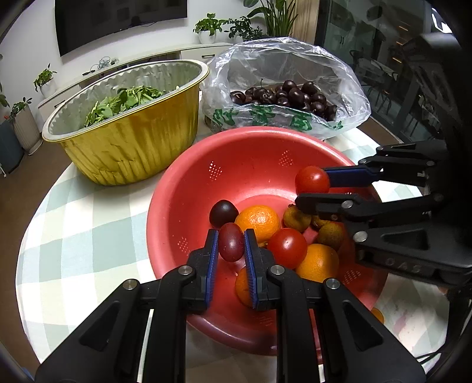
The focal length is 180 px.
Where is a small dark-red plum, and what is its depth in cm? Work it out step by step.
Location: (231, 242)
Edge pixels: (231, 222), (231, 262)
Span in the image = 262 - 222 = 40 px
Actual span ~ 2.7 cm
Depth = focal length * actual span / span in the image = 180 * 2.7 / 40 = 12.2 cm
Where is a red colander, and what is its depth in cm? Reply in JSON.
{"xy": [188, 188], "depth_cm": 15.0}
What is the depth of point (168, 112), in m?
0.160
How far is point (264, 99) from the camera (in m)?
0.284
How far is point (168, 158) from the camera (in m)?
0.206
